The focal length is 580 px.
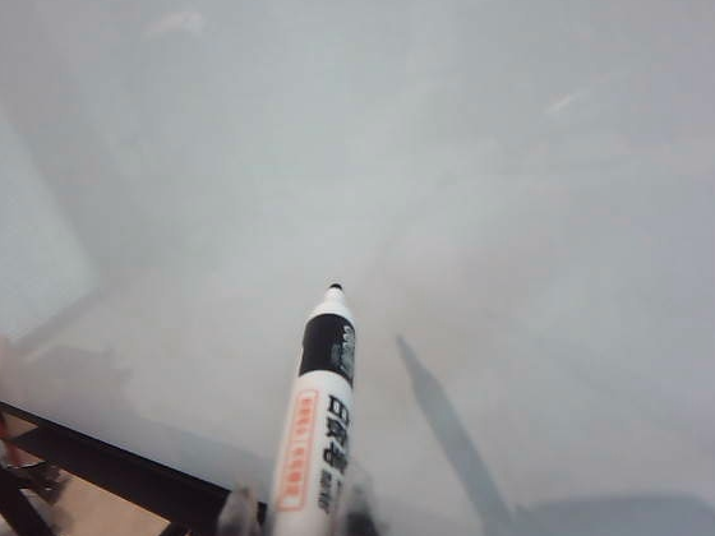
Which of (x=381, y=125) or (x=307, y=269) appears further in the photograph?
(x=307, y=269)

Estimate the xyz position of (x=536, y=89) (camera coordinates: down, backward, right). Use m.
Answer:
(-0.051, -0.168, 0.051)

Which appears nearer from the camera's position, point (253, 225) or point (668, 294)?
point (668, 294)

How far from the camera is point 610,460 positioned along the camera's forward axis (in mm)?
224

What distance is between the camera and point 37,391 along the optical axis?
61.9 centimetres

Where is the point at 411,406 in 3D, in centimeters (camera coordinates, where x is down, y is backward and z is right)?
(6.5, -27.4, 2.6)

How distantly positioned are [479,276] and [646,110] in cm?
8.0

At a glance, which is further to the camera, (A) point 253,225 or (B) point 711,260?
(A) point 253,225

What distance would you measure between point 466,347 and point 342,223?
71 mm

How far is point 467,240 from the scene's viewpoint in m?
0.208

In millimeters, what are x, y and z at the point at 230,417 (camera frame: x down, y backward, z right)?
(100, -384, -84)

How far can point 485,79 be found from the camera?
0.175 metres

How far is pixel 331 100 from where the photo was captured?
0.687ft

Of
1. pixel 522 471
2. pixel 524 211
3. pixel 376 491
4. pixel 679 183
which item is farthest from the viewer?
pixel 376 491

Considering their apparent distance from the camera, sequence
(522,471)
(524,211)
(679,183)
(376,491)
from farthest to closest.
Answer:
(376,491) → (522,471) → (524,211) → (679,183)

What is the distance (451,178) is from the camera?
19.9 cm

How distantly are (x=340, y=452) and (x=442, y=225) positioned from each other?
0.113 meters

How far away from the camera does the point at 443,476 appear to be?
0.288 metres

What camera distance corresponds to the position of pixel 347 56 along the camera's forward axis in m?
0.196

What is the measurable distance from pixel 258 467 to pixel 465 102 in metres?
0.303

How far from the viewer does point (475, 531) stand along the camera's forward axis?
0.971ft

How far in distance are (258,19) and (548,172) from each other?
4.56 inches

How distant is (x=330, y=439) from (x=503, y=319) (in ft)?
0.387
